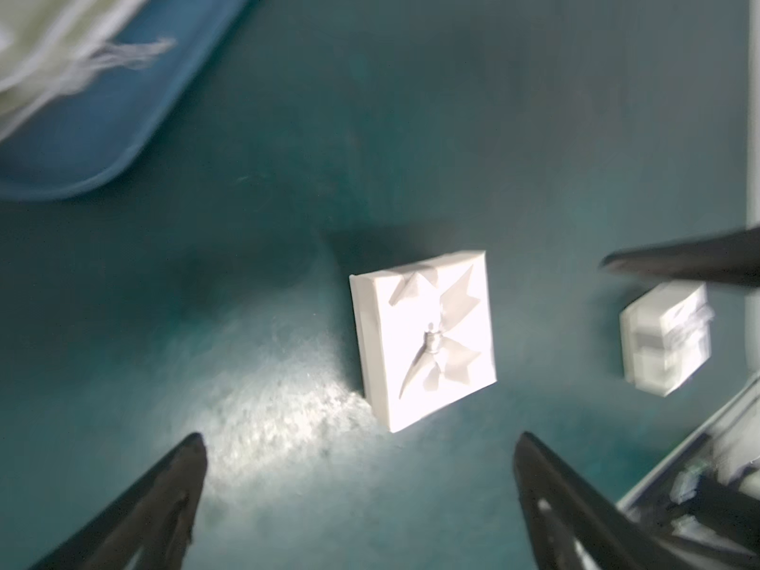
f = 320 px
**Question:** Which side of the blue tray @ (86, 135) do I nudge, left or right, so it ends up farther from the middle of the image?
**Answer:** right

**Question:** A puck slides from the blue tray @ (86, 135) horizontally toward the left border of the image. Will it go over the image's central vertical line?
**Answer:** no

